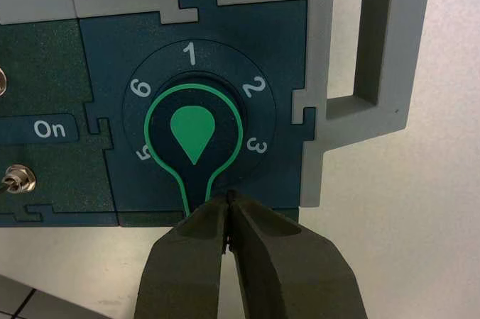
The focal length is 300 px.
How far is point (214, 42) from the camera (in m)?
0.13
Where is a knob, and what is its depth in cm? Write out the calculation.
Position in the image: (194, 137)
Edges: (169, 88), (219, 174)
Size in the image = √((219 − 169)² + (174 − 88)²) = 99 px
Actual size ≈ 4.2 cm
Distance = focal length × actual size / size in the image = 300 × 4.2 / 99 = 12.7 cm
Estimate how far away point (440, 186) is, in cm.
24.0
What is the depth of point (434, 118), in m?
0.22
